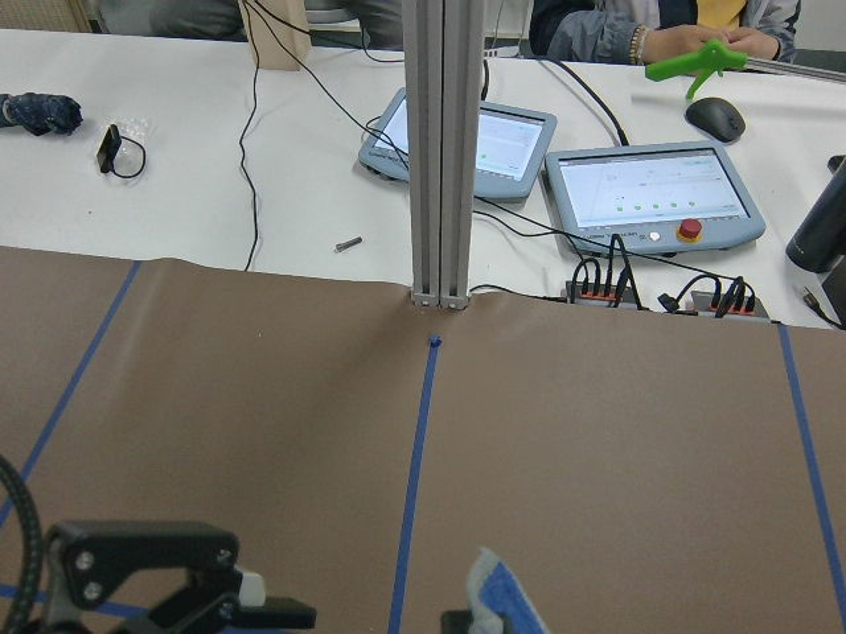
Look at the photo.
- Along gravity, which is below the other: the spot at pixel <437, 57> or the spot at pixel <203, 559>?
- It's the spot at pixel <203, 559>.
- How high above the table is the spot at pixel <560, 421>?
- It's 0 mm up.
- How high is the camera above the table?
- It's 596 mm up.
